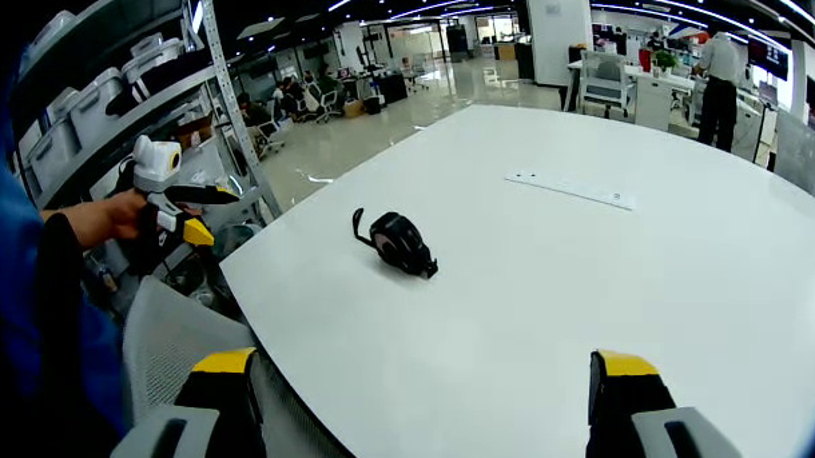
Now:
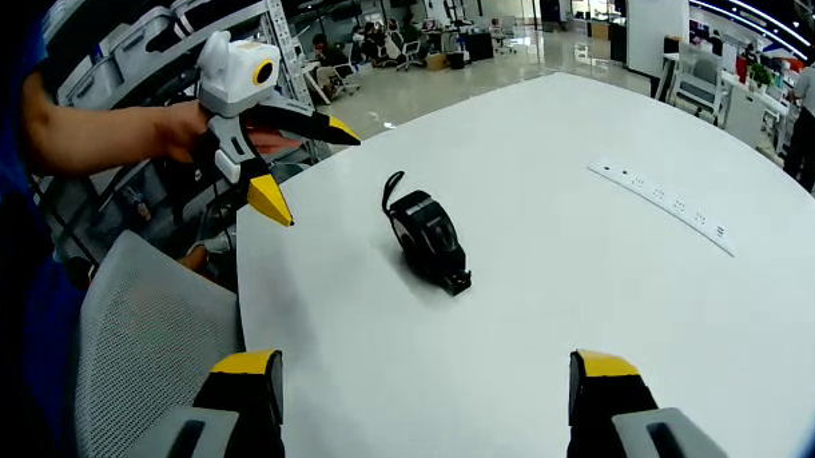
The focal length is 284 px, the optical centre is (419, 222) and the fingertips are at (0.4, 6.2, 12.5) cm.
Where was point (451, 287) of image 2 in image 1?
[425, 273]
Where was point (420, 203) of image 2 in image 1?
[393, 219]
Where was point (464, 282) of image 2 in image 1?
[433, 268]
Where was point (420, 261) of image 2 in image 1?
[398, 259]
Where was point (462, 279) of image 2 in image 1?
[431, 266]
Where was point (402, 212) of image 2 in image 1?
[382, 227]
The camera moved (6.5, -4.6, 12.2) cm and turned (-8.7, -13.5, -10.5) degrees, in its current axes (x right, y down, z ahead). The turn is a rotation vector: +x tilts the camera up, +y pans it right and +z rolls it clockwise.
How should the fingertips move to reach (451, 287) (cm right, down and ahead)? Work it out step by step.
Same point in image 1: (425, 273)
Lens distortion: small
Without the rotation = (425, 273) rotated by (8.7, 13.5, 10.5) degrees = (487, 237)
Parallax in y = 237 - 287 = -50 px
Pixels from centre = 237 - 222 = 15 px
Depth = (focal length · move down - pixels from centre · move ahead) / parallax = (284 · (-4.6) - 15 · 12.2) / (-50) = (-1306.4 - 183) / (-50) = -1489.4 / (-50) = 29.8 cm
Right of the camera ≈ 3.5 cm
Down from the camera ≈ 7.0 cm
Offset = (right, down, depth) - fingertips = (3.5, 7.0, 29.8) - (0.4, 6.2, 12.5) = (3.1, 0.8, 17.3) cm
Would closing now pinch that exact spot? no
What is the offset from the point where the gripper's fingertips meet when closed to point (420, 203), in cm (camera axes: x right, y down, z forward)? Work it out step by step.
Same point in image 1: (393, 219)
Lens distortion: small
Without the rotation = (393, 219) rotated by (8.7, 13.5, 10.5) degrees = (465, 177)
Parallax in x = 465 - 420 = 45 px
Pixels from centre = 465 - 419 = 46 px
Depth = (focal length · move right - pixels from centre · move ahead) / parallax = (284 · 6.5 - 46 · 12.2) / 45 = (1846 - 561.2) / 45 = 1284.8 / 45 = 28.6 cm
Right of the camera = (x - centre x) · depth / focal length = (420 - 419) · 28.6 / 284 = 0.1 cm
Down from the camera = (y - centre y) · depth / focal length = (203 - 222) · 28.6 / 284 = -1.9 cm
Offset = (right, down, depth) - fingertips = (0.1, -1.9, 28.6) - (0.4, 6.2, 12.5) = (-0.3, -8.1, 16.1) cm
Would closing now pinch that exact spot? no
